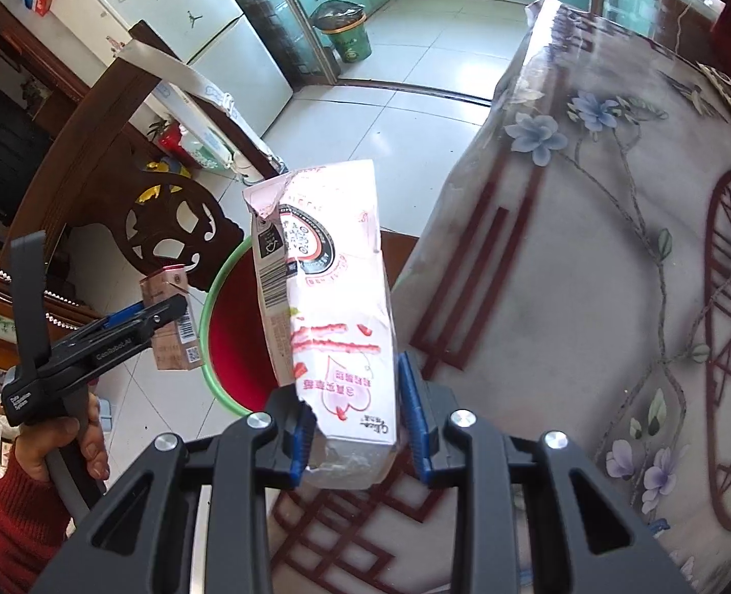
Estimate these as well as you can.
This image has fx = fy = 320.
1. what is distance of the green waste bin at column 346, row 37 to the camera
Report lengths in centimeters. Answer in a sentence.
Seen from the camera, the green waste bin at column 346, row 37 lies at a depth of 127.0 centimetres.
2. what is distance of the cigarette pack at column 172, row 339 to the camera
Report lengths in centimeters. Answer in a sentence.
Seen from the camera, the cigarette pack at column 172, row 339 lies at a depth of 22.3 centimetres.
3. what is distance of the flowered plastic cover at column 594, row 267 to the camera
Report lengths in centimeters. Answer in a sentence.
Seen from the camera, the flowered plastic cover at column 594, row 267 lies at a depth of 18.4 centimetres.
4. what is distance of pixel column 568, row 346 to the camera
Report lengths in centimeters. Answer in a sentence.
Seen from the camera, pixel column 568, row 346 lies at a depth of 17.8 centimetres.
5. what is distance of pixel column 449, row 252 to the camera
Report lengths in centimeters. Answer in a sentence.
Seen from the camera, pixel column 449, row 252 lies at a depth of 21.9 centimetres.
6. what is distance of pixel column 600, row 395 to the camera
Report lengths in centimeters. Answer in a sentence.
Seen from the camera, pixel column 600, row 395 lies at a depth of 16.1 centimetres.
